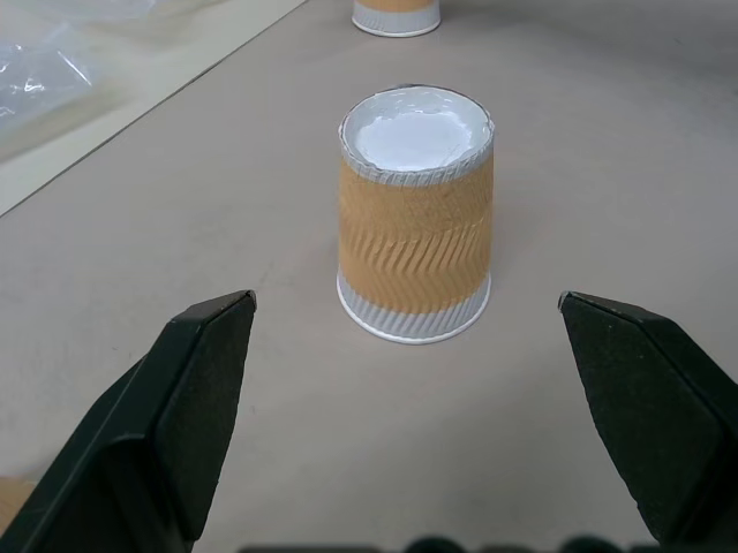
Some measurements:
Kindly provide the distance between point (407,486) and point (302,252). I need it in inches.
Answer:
5.0 in
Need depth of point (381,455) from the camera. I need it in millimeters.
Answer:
177 mm
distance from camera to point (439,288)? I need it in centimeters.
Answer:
18.3 cm
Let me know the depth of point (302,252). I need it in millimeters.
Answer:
244 mm
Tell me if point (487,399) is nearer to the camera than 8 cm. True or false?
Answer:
false
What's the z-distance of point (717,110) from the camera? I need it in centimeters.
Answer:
29.2 cm
